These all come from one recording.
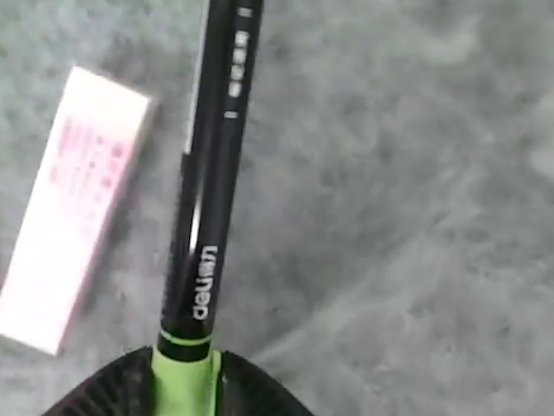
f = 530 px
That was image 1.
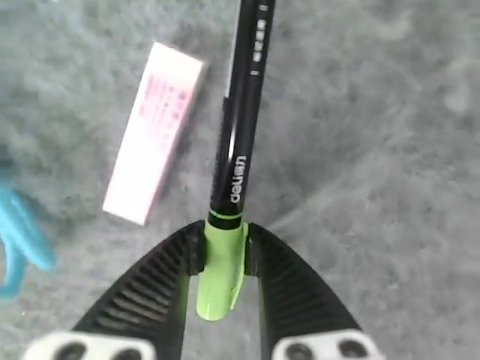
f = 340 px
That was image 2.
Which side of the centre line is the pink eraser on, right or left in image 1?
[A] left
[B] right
[A]
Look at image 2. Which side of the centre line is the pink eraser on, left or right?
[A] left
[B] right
[A]
